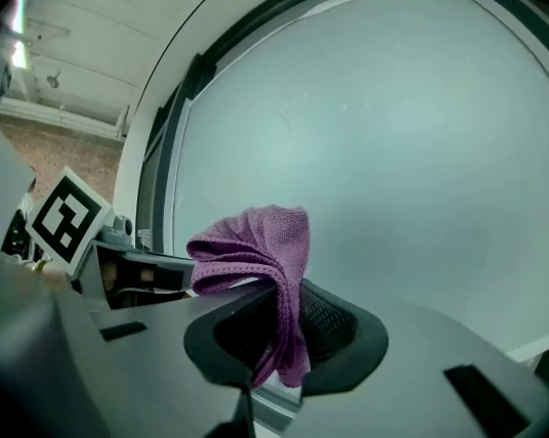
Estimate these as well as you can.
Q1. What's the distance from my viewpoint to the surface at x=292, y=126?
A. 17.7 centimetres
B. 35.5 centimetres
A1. B. 35.5 centimetres

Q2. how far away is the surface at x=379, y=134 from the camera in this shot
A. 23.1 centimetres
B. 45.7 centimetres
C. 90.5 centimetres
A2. A. 23.1 centimetres

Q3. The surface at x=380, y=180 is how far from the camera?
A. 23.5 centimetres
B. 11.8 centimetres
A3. A. 23.5 centimetres

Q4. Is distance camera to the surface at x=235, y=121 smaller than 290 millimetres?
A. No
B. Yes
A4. A. No

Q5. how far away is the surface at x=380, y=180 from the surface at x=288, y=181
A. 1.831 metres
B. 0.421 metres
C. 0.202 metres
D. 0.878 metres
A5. C. 0.202 metres

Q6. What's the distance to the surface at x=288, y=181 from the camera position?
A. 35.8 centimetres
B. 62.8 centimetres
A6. A. 35.8 centimetres

